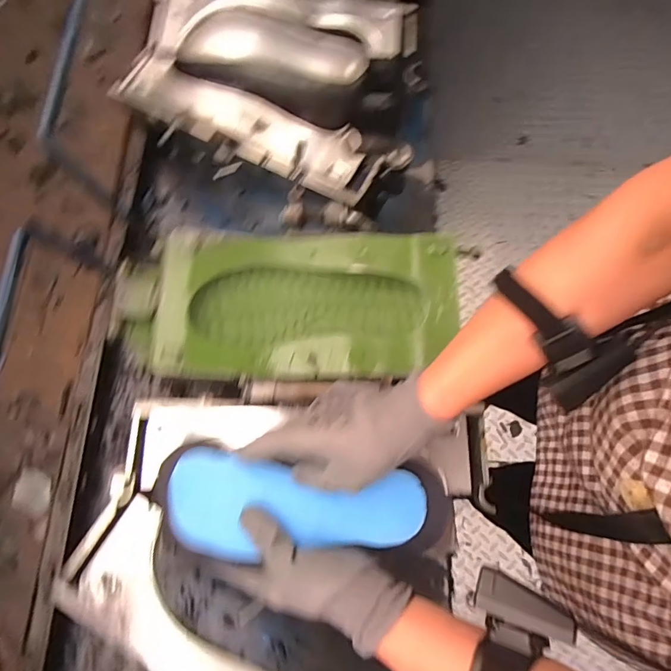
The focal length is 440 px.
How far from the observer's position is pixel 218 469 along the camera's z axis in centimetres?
41.7

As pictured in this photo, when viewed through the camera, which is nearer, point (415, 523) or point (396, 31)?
point (415, 523)

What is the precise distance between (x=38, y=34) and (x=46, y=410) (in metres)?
0.781

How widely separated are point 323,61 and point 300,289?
1.076ft

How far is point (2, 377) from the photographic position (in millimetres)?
680

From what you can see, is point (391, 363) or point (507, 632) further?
point (391, 363)

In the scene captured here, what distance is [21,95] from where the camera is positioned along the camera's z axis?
2.682ft

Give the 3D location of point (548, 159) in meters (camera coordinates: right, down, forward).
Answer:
(0.756, -0.625, 1.543)

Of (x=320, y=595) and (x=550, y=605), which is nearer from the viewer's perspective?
(x=550, y=605)

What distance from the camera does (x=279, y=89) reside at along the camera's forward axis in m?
0.615

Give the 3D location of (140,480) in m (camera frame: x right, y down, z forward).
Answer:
(-0.201, 0.149, 0.449)

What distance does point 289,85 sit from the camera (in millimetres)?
608

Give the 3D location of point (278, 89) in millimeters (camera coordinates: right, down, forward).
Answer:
(-80, -347, 615)

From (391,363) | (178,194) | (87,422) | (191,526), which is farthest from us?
(178,194)

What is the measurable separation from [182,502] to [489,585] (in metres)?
0.274

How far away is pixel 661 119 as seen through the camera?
1.623 meters

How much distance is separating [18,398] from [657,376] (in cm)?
81.6

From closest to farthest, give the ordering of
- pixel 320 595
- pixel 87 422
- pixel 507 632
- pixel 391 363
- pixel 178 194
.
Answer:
pixel 507 632 < pixel 320 595 < pixel 391 363 < pixel 87 422 < pixel 178 194

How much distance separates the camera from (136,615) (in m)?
0.407

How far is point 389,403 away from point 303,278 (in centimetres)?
21.6

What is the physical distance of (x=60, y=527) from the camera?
1.855ft

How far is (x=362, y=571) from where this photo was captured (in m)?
0.381

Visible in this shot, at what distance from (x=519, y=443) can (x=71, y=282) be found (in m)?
1.163
